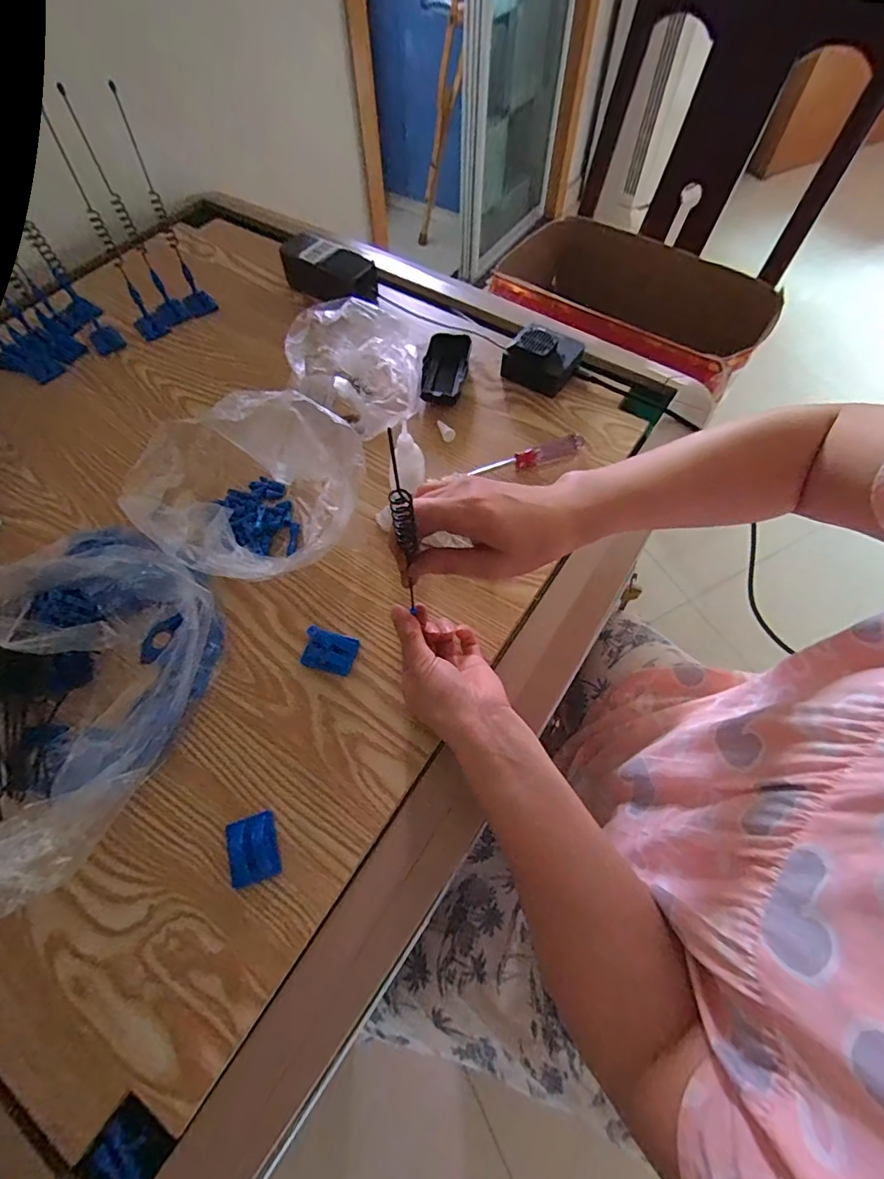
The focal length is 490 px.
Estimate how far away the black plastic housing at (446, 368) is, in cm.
59.1
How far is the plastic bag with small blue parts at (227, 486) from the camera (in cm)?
45.3
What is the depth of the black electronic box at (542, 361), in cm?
58.9
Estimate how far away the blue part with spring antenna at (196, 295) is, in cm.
60.4
